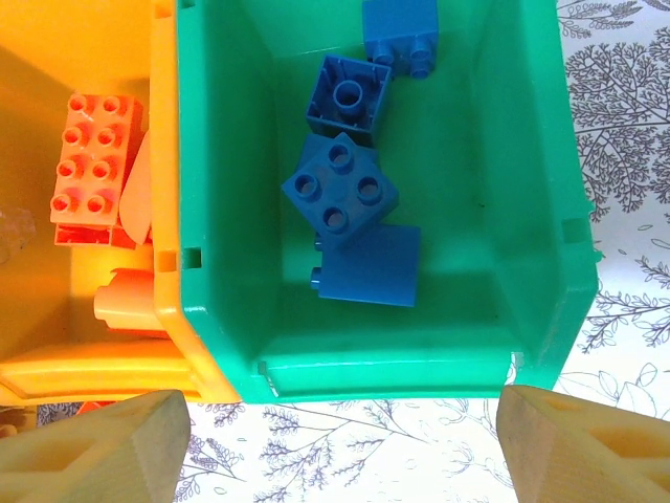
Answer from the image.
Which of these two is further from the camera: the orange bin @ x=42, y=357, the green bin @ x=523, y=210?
The orange bin.
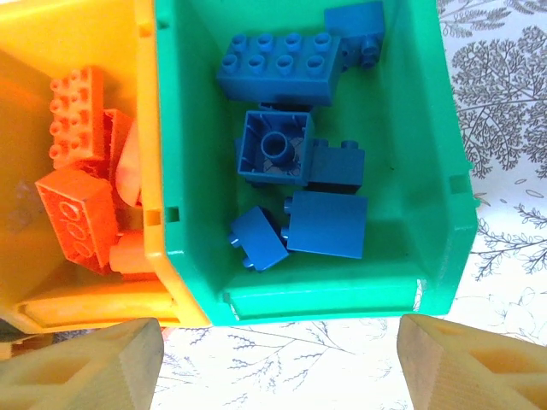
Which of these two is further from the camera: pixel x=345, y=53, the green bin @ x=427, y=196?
Pixel x=345, y=53.
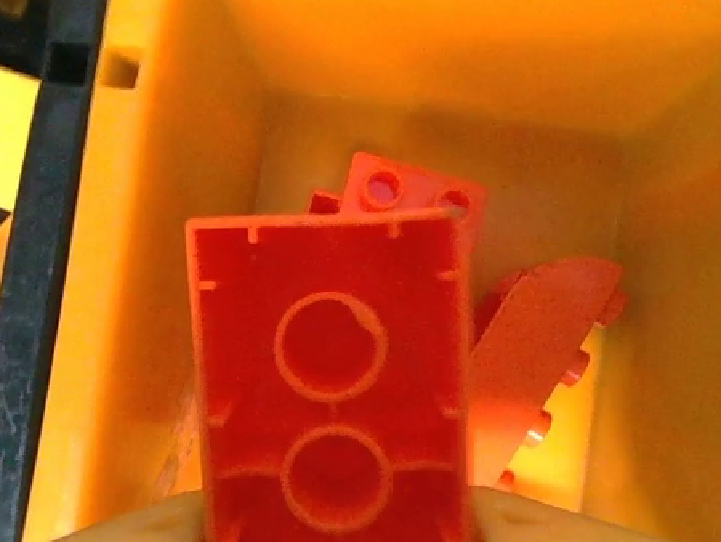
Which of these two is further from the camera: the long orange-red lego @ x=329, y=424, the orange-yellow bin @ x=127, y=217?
The orange-yellow bin.
